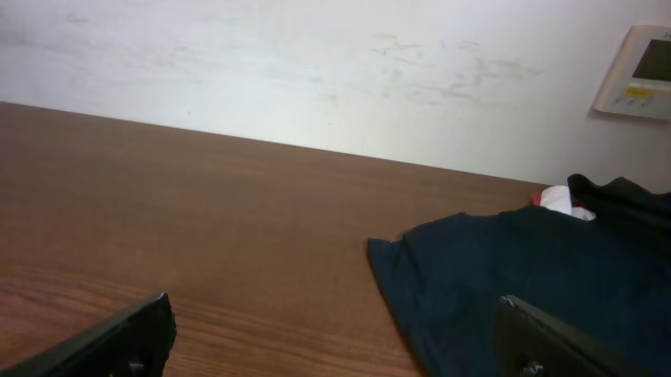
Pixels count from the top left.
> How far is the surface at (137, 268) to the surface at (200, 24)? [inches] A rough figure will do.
17
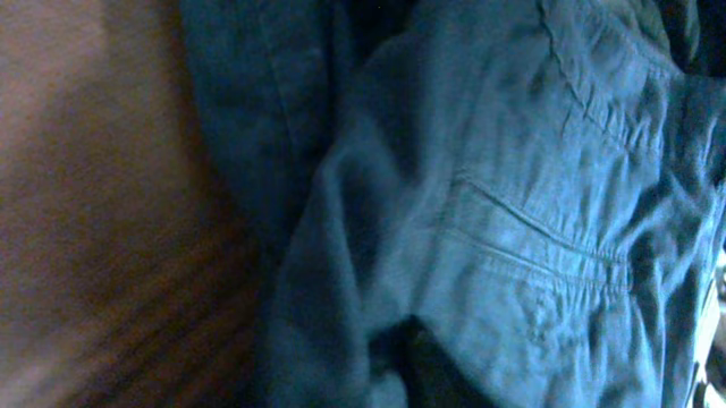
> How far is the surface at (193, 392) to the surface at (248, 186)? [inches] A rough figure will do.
2
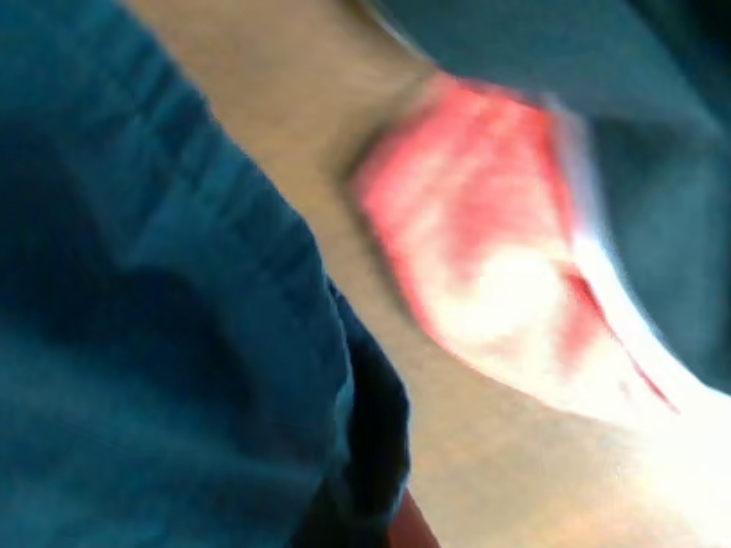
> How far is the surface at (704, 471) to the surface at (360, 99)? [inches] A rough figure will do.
6
